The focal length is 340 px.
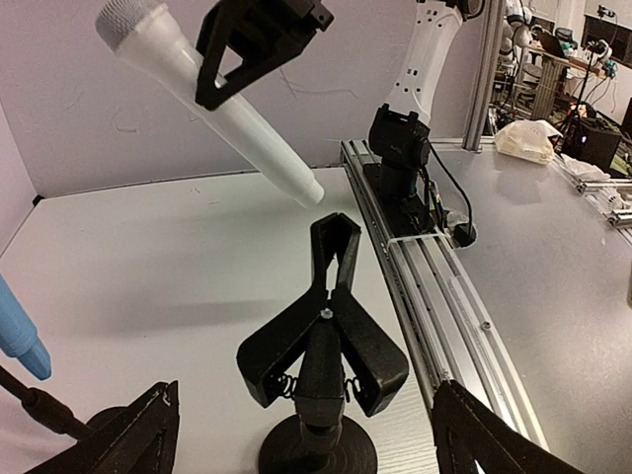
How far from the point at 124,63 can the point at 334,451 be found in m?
0.69

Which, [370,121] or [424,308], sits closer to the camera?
[424,308]

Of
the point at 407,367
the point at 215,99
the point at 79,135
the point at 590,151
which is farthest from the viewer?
the point at 590,151

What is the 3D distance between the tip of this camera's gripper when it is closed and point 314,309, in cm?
3.0

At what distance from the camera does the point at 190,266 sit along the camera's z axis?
1.517 ft

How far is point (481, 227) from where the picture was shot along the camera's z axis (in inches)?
19.70

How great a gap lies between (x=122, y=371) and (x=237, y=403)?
14.6 centimetres

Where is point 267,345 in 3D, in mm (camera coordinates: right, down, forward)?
(-11, 33, 93)

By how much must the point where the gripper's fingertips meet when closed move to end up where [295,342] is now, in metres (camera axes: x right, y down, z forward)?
(-0.003, -0.020, 0.003)

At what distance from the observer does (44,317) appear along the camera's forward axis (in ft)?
1.25

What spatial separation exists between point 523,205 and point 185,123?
678 mm

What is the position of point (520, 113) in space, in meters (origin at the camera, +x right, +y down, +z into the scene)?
(2.032, -1.122, 2.612)

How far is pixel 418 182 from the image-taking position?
1.920ft

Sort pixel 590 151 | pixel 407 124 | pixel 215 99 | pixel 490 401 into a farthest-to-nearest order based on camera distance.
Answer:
1. pixel 590 151
2. pixel 407 124
3. pixel 490 401
4. pixel 215 99

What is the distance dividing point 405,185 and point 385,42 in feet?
0.96

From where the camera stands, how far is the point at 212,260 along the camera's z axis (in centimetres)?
47.2

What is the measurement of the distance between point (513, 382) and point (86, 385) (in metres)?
0.49

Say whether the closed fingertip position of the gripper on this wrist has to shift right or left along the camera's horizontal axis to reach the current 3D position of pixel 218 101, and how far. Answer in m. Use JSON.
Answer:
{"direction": "left", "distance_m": 0.060}

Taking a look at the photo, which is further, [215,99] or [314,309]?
[215,99]

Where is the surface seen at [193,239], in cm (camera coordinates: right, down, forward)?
(-17.8, 1.3, 50.8)

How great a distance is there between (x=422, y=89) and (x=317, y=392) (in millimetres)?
460

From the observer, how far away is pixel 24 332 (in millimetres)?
160

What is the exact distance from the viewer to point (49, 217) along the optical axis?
56.7 cm

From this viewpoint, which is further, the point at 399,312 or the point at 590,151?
the point at 590,151

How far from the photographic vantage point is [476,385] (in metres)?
0.30

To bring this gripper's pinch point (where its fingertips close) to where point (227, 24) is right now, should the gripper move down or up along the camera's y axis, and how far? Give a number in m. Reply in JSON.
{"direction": "up", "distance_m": 0.191}

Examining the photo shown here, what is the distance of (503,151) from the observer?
70.2 cm
